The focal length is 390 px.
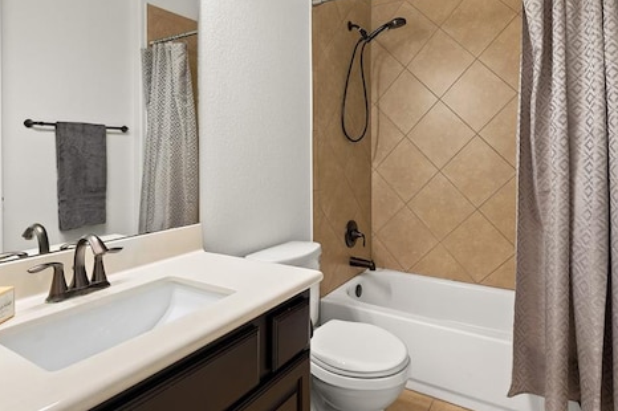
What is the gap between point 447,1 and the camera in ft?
7.56

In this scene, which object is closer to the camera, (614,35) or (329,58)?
(614,35)

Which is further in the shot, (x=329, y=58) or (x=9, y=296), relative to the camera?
(x=329, y=58)

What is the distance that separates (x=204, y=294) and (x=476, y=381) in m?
1.40

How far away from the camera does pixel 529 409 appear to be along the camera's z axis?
5.60ft

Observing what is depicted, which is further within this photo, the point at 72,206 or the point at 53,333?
the point at 72,206

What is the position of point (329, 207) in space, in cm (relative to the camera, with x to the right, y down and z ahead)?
(12, 1, 222)

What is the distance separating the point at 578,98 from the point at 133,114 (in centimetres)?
159

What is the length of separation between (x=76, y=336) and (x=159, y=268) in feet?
1.11

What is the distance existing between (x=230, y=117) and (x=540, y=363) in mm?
1613

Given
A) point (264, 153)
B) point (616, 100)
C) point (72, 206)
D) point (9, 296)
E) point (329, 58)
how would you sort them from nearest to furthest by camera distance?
point (9, 296), point (72, 206), point (616, 100), point (264, 153), point (329, 58)

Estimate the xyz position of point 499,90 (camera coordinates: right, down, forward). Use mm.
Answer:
(1111, -672, 2193)

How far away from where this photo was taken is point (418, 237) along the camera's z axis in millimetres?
2535

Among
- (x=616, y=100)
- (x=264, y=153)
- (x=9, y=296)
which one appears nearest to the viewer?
(x=9, y=296)

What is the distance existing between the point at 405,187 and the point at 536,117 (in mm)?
1127

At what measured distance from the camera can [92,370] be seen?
2.05 feet

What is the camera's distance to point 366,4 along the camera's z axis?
2531 mm

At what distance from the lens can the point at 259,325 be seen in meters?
0.93

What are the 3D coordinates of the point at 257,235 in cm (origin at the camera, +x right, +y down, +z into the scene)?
(-22, 13, 175)

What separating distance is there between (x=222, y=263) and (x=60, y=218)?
1.51ft

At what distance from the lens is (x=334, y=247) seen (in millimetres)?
2280

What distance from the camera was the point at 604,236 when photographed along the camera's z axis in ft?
4.43

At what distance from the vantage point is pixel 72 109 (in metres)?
1.07
